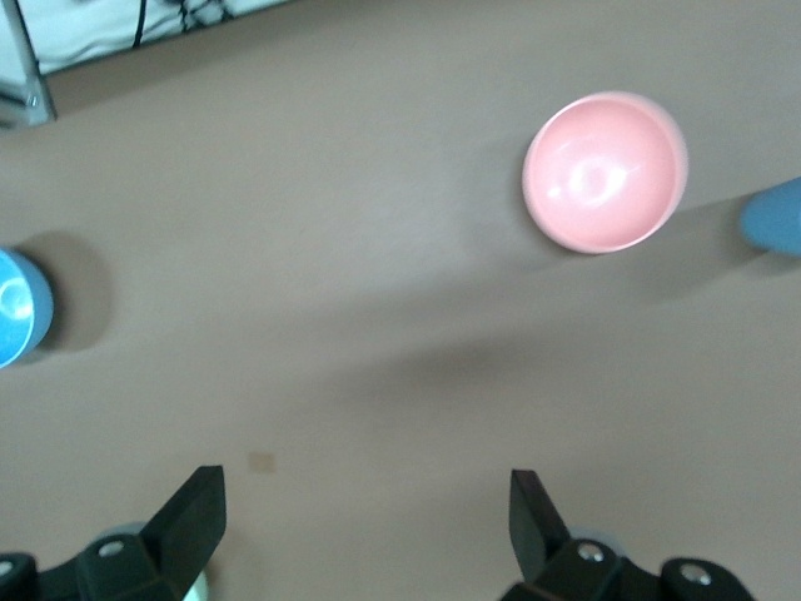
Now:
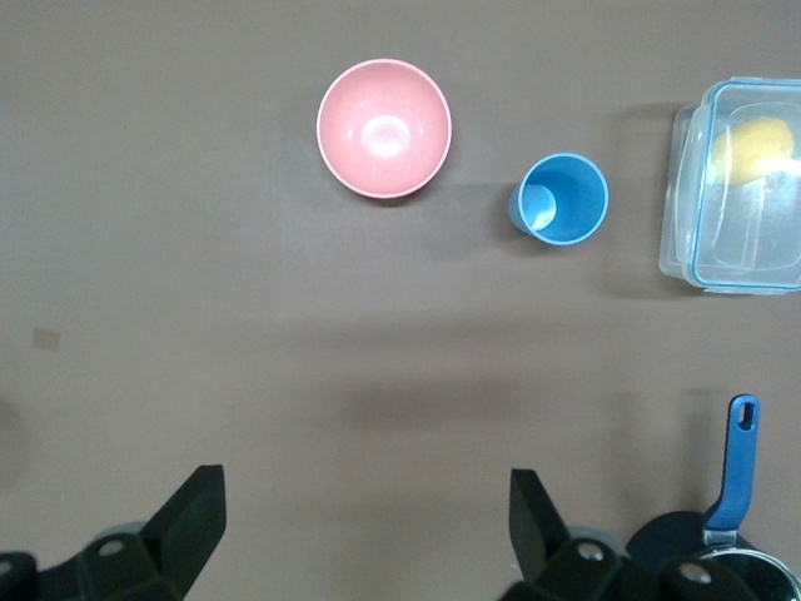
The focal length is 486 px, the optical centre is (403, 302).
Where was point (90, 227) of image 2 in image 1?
[286, 340]
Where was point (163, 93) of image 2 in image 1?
[336, 185]
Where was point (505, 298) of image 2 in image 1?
[754, 327]
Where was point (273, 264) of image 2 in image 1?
[485, 341]
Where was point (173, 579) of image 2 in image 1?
on the gripper
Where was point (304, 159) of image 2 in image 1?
[500, 222]
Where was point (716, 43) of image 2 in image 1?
out of view
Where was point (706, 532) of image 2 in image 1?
out of view
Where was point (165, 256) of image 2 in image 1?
[368, 354]
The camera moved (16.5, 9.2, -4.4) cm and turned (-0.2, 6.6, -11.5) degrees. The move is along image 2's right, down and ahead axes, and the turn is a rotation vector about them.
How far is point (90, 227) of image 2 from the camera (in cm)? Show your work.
Same point in image 1: (286, 340)
Lens distortion: small
Corrected for the turn = (286, 340) rotated by (0.2, -6.6, 11.5) degrees = (220, 309)
Shift in x = 220 - 90 = 130 px
Pixels from centre = 220 - 403 = -183 px
Depth = (focal length · move right - pixels from centre · move ahead) / shift = (486 · 16.5 - (-183) · (-4.4)) / 130 = (8019 - 805.2) / 130 = 7213.8 / 130 = 55.5 cm
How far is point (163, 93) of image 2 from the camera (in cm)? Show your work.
Same point in image 1: (336, 185)
Lens distortion: small
Corrected for the turn = (336, 185) rotated by (0.2, -6.6, 11.5) degrees = (304, 164)
Shift in x = 304 - 163 = 141 px
Pixels from centre = 304 - 403 = -99 px
Depth = (focal length · move right - pixels from centre · move ahead) / shift = (486 · 16.5 - (-99) · (-4.4)) / 141 = (8019 - 435.6) / 141 = 7583.4 / 141 = 53.8 cm
